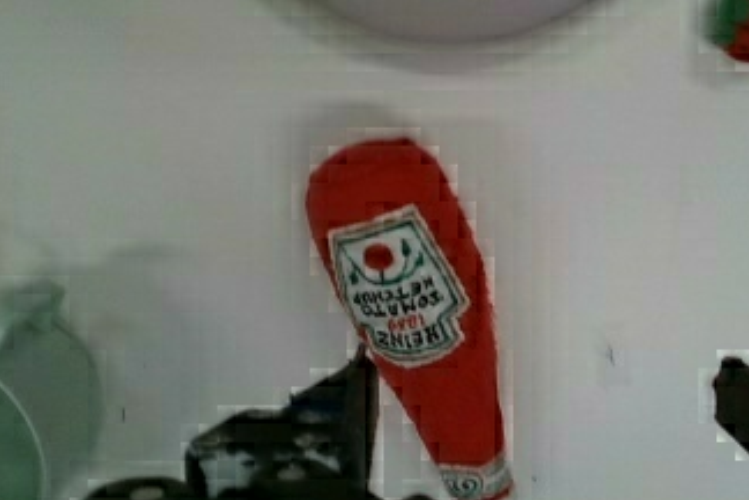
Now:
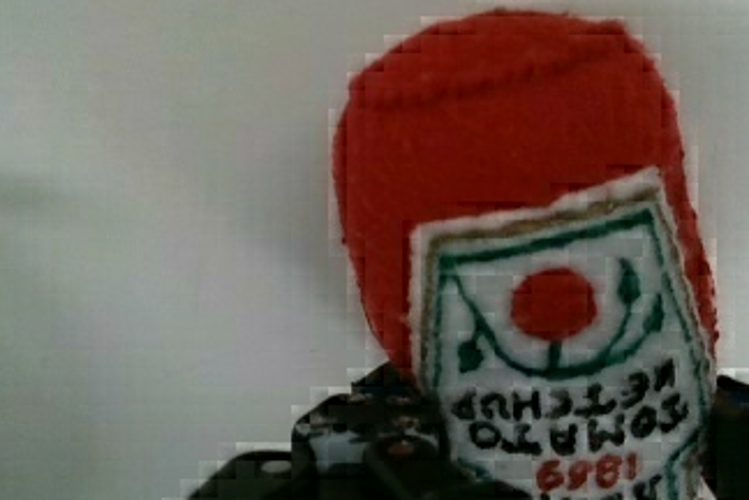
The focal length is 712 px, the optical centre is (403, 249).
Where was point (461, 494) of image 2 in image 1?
on the gripper
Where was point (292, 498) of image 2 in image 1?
on the gripper
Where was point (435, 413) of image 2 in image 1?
on the gripper
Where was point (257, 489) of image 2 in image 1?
on the gripper
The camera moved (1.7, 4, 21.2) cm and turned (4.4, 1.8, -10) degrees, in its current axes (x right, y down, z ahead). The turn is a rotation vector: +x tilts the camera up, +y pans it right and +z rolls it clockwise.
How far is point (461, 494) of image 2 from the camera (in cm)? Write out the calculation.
Match in image 1: it moves with the camera, so can't triangulate
Estimated depth ≈ 9.0 cm
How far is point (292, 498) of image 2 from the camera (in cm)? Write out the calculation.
Match in image 1: it moves with the camera, so can't triangulate
Estimated depth ≈ 9.7 cm
